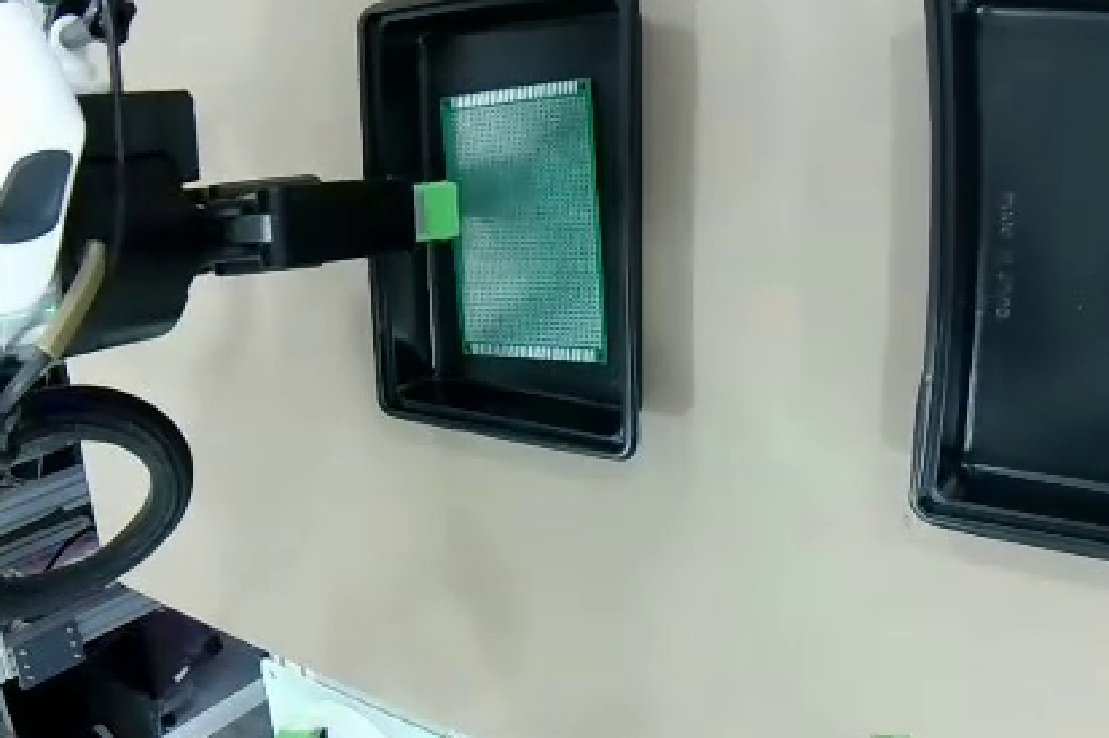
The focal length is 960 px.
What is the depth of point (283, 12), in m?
0.44
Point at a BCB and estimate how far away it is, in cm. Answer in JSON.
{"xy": [527, 224], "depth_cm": 40.6}
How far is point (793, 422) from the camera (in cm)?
36.9
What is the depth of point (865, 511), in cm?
36.3
